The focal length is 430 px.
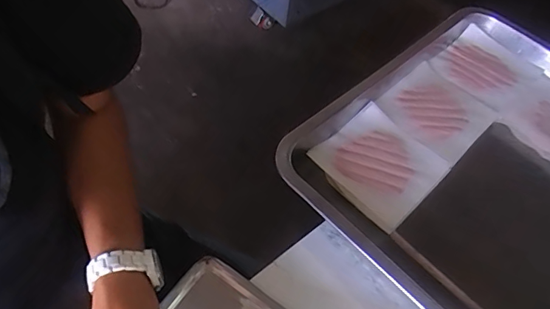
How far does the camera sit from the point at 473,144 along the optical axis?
0.471 m

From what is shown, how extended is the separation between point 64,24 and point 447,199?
37.0 cm

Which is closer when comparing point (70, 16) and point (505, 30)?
point (70, 16)

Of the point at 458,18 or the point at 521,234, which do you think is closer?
the point at 521,234

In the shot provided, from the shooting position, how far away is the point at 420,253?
405 mm

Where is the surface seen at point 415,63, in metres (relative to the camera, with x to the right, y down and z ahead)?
(0.172, -0.111, 0.526)

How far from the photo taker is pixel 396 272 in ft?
1.137

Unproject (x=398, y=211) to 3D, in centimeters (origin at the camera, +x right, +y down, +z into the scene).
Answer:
(11.7, 5.4, 40.7)

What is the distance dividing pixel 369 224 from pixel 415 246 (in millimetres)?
47

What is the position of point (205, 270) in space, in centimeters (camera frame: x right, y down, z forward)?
(-6.0, 10.0, 37.3)

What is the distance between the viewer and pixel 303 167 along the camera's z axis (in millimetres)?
438

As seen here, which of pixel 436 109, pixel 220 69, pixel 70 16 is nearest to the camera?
pixel 70 16

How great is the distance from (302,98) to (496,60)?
1.153 metres

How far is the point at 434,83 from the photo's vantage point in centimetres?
51.7

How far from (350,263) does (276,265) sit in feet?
0.227

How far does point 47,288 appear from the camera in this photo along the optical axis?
13.06 inches

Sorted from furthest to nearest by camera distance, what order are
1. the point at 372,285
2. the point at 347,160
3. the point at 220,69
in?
the point at 220,69
the point at 347,160
the point at 372,285

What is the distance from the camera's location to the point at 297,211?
117.0cm

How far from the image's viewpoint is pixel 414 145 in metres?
0.462

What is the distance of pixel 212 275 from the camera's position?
1.222 feet

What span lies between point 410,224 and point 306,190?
0.366 feet

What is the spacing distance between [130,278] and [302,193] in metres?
0.158

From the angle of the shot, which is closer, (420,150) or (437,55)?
(420,150)
